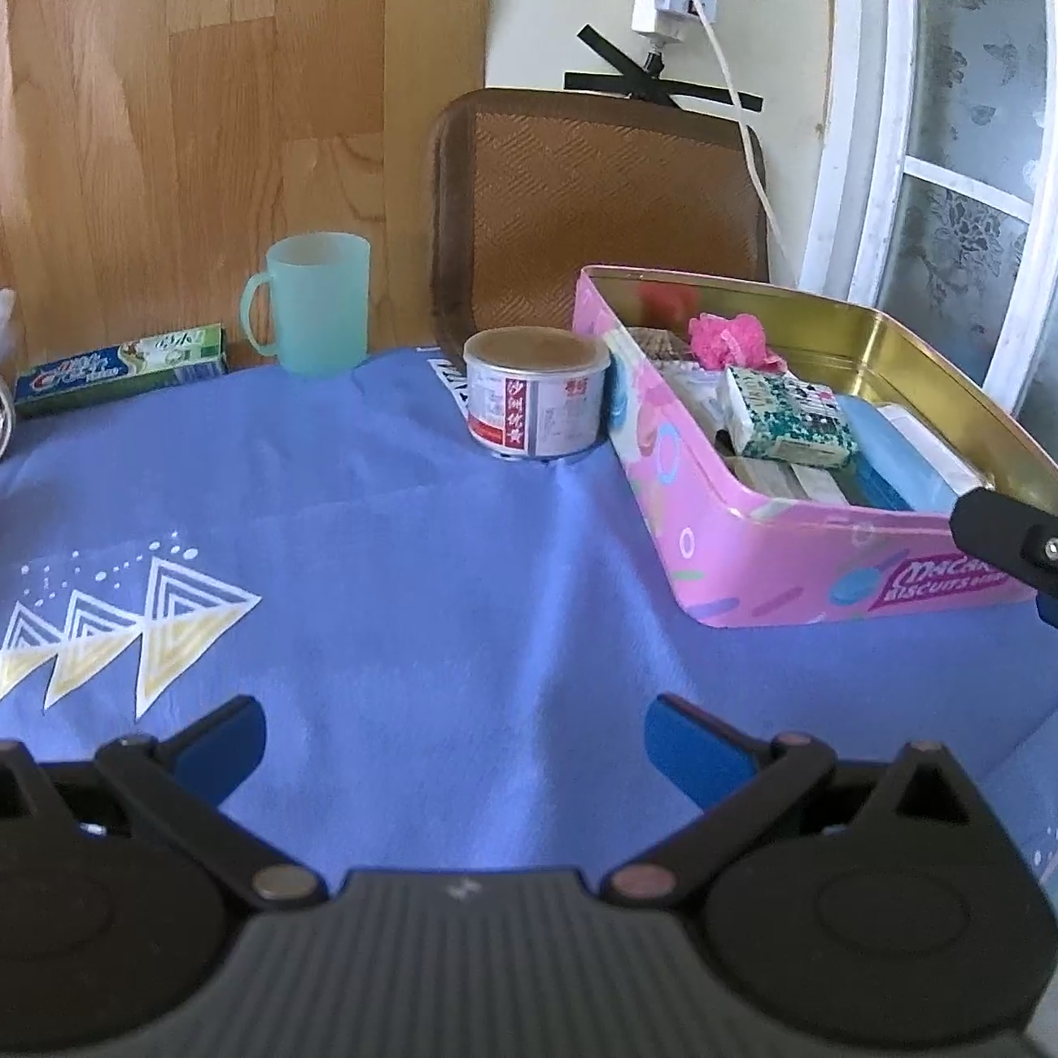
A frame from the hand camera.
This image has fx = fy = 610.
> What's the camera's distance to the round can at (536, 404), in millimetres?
Looks like 317 mm.
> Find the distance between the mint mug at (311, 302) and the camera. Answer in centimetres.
About 40.7 cm.
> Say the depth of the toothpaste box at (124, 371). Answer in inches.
The toothpaste box at (124, 371) sits about 16.6 in away.
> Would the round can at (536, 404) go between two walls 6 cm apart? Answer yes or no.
no
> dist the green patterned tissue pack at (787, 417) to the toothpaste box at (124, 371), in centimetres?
Best guess: 47.6 cm.
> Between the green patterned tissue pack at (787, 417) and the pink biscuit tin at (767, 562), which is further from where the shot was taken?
My answer is the green patterned tissue pack.
